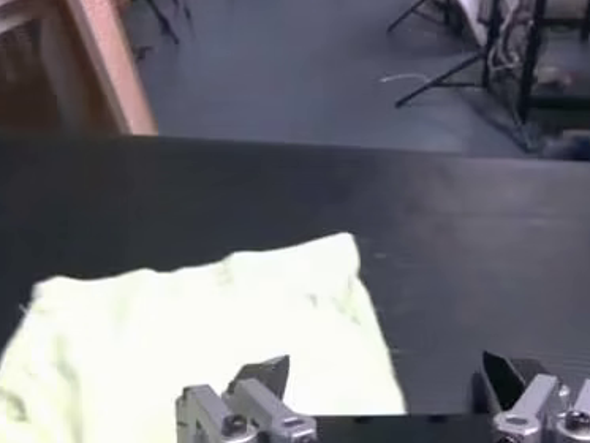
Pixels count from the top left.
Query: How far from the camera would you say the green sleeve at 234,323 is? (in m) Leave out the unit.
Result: 0.26
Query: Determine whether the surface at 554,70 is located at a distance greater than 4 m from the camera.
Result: Nope.
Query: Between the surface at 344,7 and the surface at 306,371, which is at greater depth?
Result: surface at 344,7
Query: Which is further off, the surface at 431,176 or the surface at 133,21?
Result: surface at 133,21
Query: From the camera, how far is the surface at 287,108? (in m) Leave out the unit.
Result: 2.33
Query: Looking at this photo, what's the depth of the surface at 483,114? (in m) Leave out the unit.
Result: 2.09
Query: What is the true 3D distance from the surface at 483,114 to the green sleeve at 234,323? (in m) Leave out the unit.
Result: 2.06
